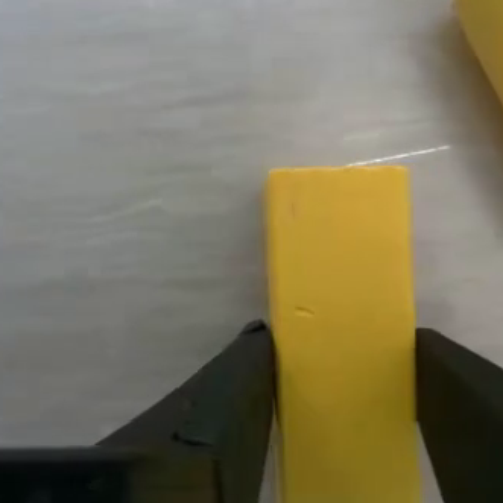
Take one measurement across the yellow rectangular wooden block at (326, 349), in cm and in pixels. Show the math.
Physical size ≈ 2.8 cm
Opposite edges: (273, 351), (413, 346)
Apparent size = sqrt((413 - 273)^2 + (351 - 346)^2) = 140 px
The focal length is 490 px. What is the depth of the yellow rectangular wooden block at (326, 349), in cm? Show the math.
Distance from the camera = focal length * physical size / apparent size = 490 * 2.8 / 140 = 9.8 cm
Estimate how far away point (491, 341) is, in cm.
11.3
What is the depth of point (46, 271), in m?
0.100
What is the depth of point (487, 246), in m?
0.113
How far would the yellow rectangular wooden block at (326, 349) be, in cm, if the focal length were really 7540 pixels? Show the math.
Distance from the camera = focal length * physical size / apparent size = 7540 * 2.8 / 140 = 150.8 cm
